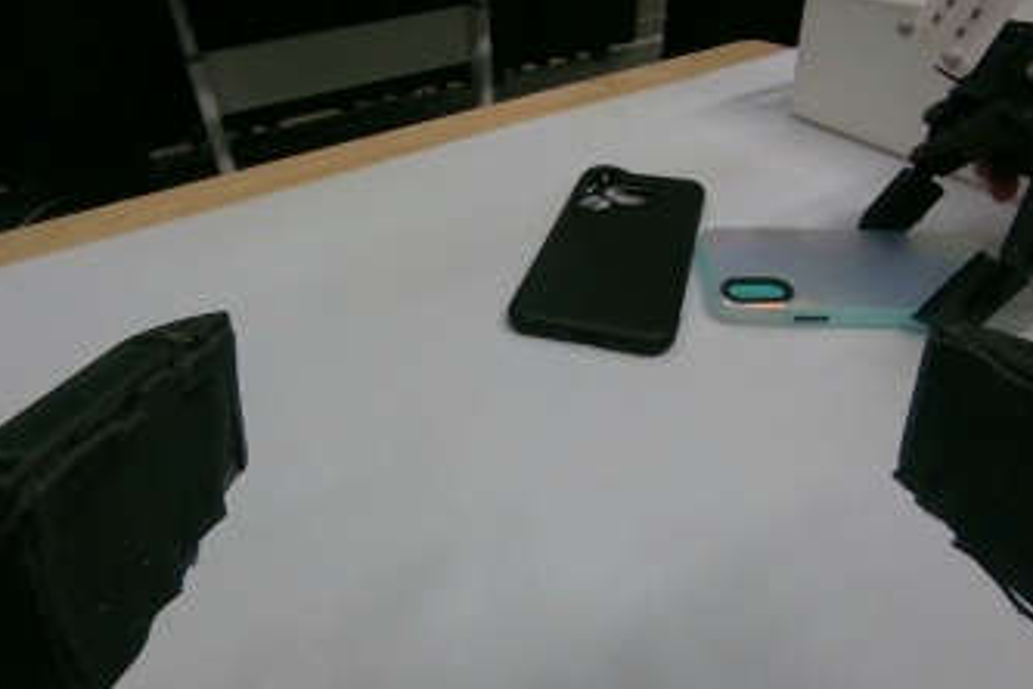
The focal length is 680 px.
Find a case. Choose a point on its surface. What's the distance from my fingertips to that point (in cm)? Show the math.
Where the fingertips would meet: at (566, 362), depth: about 11.4 cm
Case: at (612, 256), depth: about 34.5 cm
Forward = object depth - fingertip depth = 34.5 - 11.4 = 23.1 cm
Right of the fingertips: about 4.3 cm
Down from the fingertips: about -3.9 cm
Straight-line distance = sqrt(forward^2 + right^2 + down^2) = sqrt(23.1^2 + 4.3^2 + (-3.9)^2) = 23.8 cm
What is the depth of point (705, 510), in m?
0.231
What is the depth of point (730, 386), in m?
0.279
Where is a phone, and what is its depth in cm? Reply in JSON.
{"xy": [845, 274], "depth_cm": 33.1}
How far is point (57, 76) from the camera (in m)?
1.462
